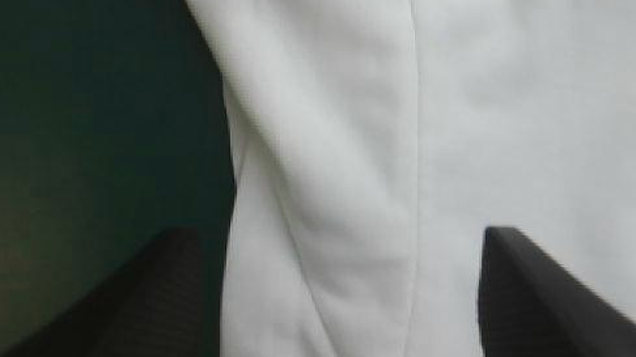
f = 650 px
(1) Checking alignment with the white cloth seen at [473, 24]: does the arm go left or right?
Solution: right
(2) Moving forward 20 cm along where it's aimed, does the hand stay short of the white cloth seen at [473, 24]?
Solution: no
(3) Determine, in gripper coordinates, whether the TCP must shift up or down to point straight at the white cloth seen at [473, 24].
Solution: up
